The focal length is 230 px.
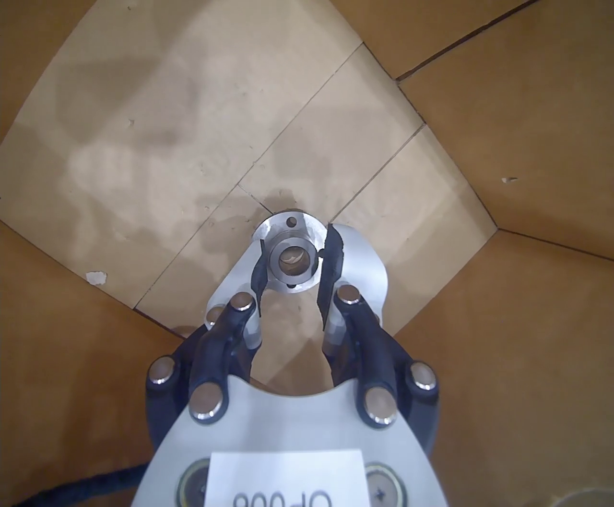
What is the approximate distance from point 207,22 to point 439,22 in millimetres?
113

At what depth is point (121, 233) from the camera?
0.463 feet

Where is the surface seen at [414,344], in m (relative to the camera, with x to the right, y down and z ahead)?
(0.093, 0.076, 0.172)

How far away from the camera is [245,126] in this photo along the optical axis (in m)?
0.132

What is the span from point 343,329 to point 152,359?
0.413 ft

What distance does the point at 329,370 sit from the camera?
195 mm

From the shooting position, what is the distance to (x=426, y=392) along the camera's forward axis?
0.201 feet

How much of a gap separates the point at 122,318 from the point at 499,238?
27.8 cm

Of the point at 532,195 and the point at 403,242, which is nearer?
the point at 532,195

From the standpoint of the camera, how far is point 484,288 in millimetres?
158

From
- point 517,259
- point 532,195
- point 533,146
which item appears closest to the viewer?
point 533,146

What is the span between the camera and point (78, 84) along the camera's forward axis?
0.114m

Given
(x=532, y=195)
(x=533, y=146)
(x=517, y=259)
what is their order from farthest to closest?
(x=517, y=259)
(x=532, y=195)
(x=533, y=146)

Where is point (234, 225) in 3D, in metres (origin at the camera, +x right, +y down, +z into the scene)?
(-0.039, -0.014, 0.149)

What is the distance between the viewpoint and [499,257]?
16.2 cm

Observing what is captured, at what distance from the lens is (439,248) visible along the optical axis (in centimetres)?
17.3

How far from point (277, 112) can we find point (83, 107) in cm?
10.5

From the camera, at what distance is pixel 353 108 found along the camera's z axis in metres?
0.137

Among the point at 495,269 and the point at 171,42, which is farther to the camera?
the point at 495,269

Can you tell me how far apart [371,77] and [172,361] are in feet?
0.566

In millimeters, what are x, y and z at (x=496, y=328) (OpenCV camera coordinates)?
(129, 52, 136)

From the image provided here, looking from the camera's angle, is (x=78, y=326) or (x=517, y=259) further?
(x=517, y=259)

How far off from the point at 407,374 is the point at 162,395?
7.0 centimetres
